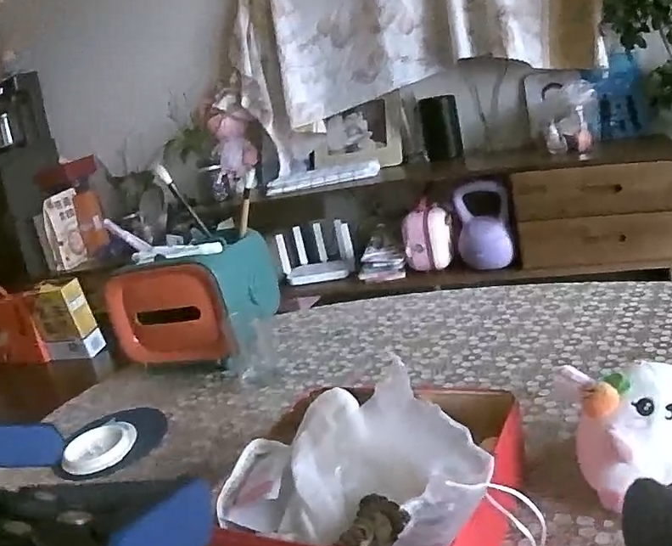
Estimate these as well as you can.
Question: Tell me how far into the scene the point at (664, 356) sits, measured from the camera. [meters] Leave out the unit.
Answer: 0.56

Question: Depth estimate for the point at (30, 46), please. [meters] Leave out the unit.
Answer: 2.61

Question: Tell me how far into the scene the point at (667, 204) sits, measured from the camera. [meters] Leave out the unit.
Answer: 1.61

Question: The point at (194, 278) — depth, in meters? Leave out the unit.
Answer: 0.74

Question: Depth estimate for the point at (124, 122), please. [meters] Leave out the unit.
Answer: 2.54

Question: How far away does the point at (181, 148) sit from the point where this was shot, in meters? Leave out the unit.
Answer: 2.40

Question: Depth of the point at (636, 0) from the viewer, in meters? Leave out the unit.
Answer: 1.53

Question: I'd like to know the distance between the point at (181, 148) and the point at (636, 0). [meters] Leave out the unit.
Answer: 1.70

